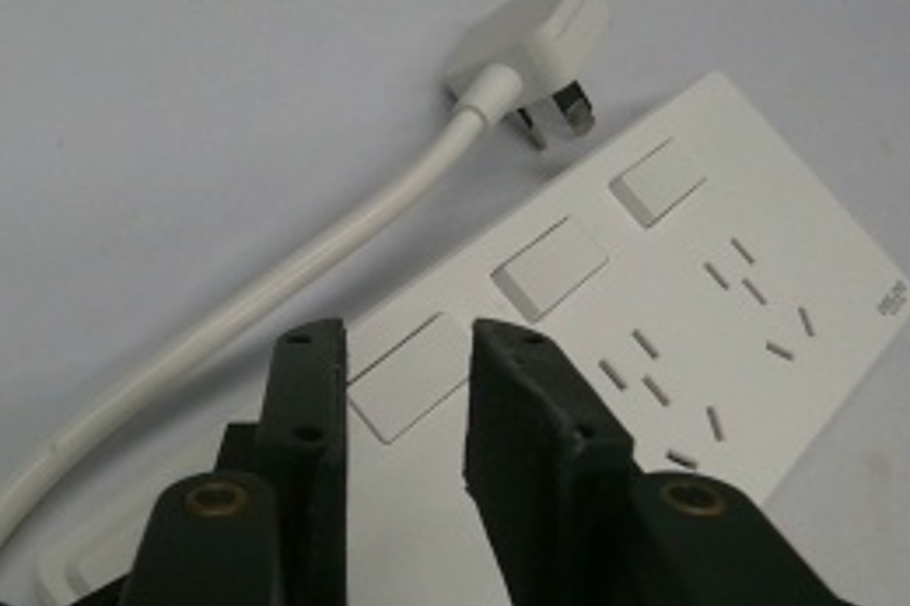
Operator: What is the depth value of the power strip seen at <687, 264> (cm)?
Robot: 17.9
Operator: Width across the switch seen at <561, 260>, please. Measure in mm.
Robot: 13
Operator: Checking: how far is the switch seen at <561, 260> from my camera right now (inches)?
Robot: 6.6
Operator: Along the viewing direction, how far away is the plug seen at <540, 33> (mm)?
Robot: 176
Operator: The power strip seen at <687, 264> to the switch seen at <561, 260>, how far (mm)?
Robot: 35
